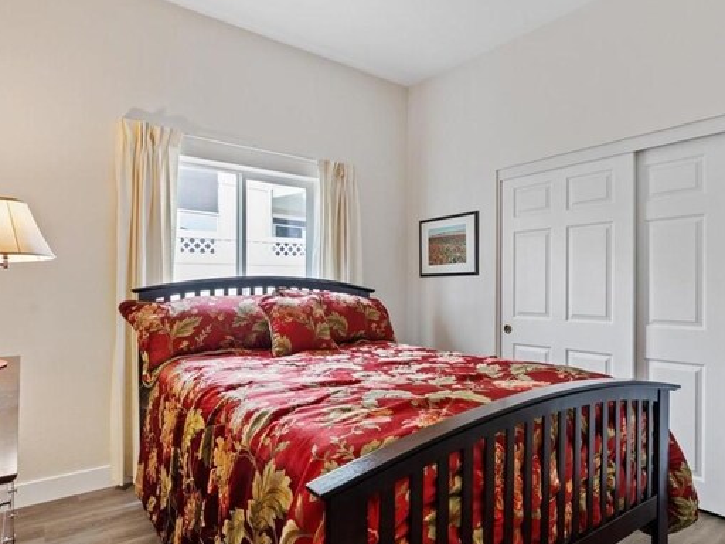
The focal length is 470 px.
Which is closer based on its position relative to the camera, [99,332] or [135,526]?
[135,526]

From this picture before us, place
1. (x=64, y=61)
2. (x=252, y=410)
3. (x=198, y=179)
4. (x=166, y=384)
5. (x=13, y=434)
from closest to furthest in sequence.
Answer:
(x=13, y=434)
(x=252, y=410)
(x=166, y=384)
(x=64, y=61)
(x=198, y=179)

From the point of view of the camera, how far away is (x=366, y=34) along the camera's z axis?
11.1 ft

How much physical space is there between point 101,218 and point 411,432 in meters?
2.38

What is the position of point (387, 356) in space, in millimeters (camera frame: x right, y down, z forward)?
(133, 451, 2491)

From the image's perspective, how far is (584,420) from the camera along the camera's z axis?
1505 mm

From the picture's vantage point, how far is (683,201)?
2.50m

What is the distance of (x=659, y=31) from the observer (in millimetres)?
2609

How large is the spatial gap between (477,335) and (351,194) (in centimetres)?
146

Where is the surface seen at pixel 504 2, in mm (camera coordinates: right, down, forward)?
(881, -1660, 2971)

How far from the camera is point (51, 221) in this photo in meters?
2.61

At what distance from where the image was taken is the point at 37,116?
260 cm

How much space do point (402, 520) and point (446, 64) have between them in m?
3.55

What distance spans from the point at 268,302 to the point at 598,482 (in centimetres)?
192

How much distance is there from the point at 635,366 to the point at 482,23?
94.2 inches

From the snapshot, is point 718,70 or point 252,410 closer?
point 252,410

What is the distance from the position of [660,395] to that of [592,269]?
127 centimetres

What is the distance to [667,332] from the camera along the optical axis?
2543 millimetres

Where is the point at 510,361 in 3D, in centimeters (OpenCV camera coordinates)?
(69, 42, 216)

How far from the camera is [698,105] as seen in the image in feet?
7.98

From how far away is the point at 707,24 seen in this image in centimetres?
242

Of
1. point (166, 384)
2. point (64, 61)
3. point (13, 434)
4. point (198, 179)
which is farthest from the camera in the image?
point (198, 179)

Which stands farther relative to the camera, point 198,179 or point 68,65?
point 198,179
